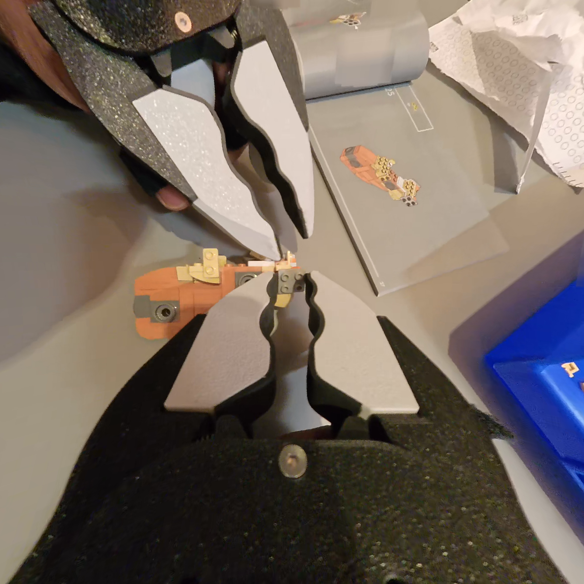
The spot at (328, 22) closer than the spot at (276, 37)? -> No
Would the spot at (339, 12) be farther from the viewpoint than the spot at (456, 283)? -> Yes
Can you tell how far the spot at (449, 205) is from the camera? -> 20.8 centimetres
How far does the spot at (391, 390) lie from the point of view of this shot? -> 6.8 centimetres
How far from the camera would you say the spot at (533, 412) is? -> 14.1 centimetres
